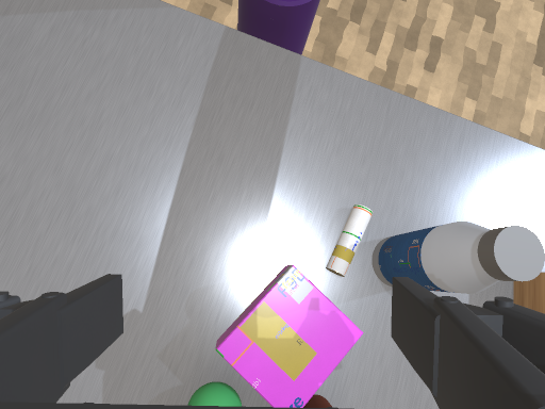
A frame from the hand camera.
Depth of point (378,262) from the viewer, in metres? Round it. 0.32 metres.
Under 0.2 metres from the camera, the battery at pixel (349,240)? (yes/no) no
